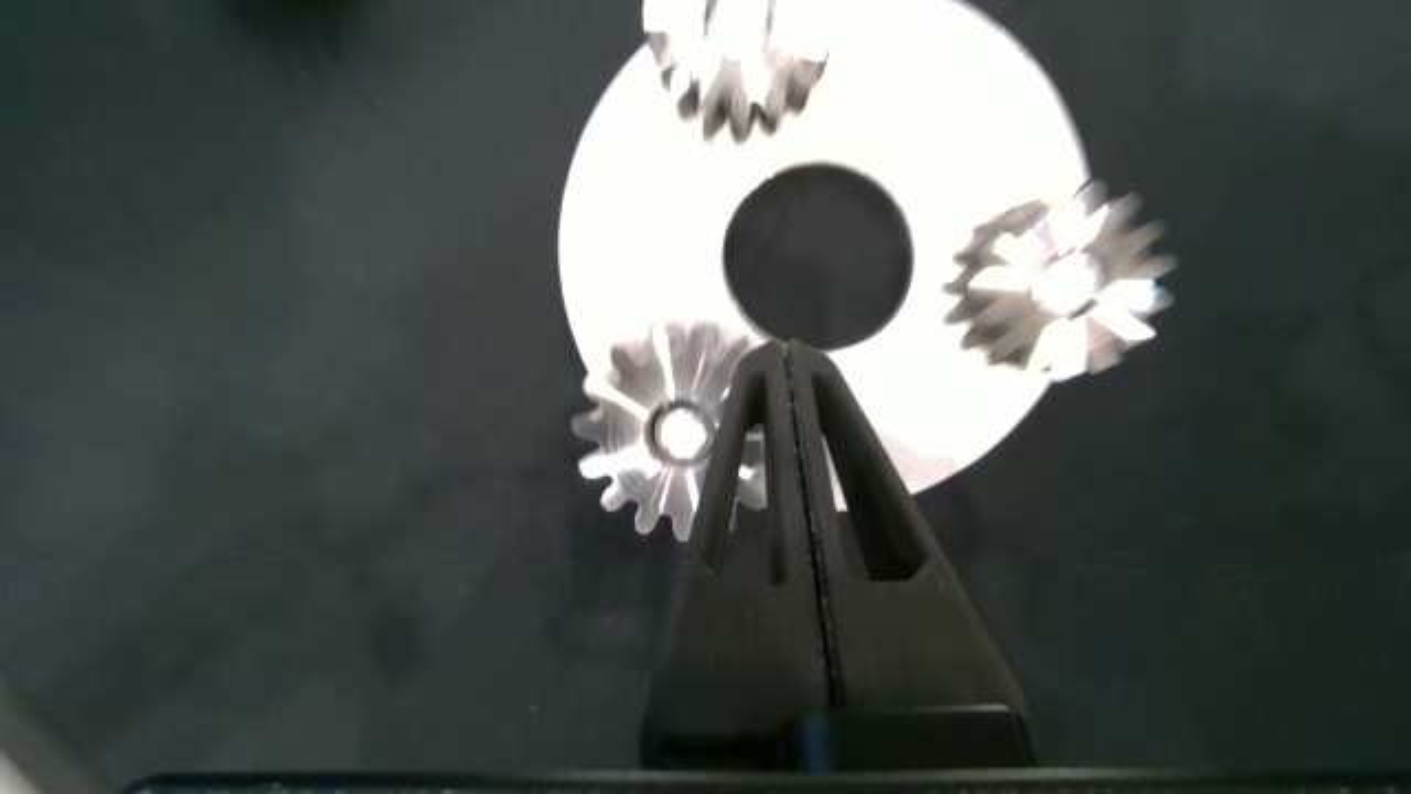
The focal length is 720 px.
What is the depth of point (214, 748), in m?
0.23
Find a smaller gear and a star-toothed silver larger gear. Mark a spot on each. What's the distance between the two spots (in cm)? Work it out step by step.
Smaller gear: at (1054, 285), depth ≈ 16.1 cm
Star-toothed silver larger gear: at (658, 395), depth ≈ 17.7 cm
Offset in the image plane ≈ 9.4 cm
Depth offset = 17.7 − 16.1 = 1.6 cm
Straight-line distance = √(offset in the image plane² + depth offset²) = √(9.4² + 1.6²) = 9.5 cm
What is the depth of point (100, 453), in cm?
21.8
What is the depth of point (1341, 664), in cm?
19.8
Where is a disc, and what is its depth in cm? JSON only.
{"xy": [933, 113], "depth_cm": 17.9}
